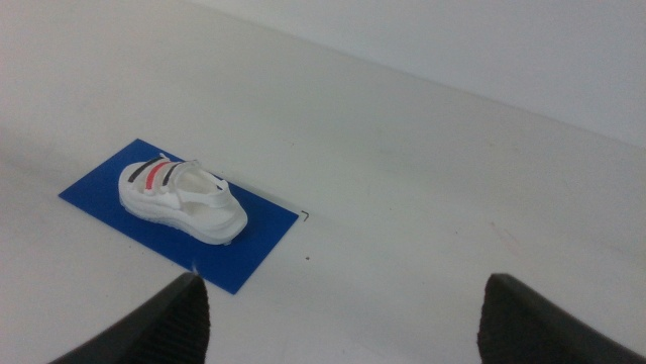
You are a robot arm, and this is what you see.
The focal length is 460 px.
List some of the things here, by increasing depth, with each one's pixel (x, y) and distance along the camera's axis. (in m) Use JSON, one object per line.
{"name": "white shoe", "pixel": [184, 196], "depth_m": 0.365}
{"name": "blue rectangular mat", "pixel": [229, 267], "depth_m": 0.378}

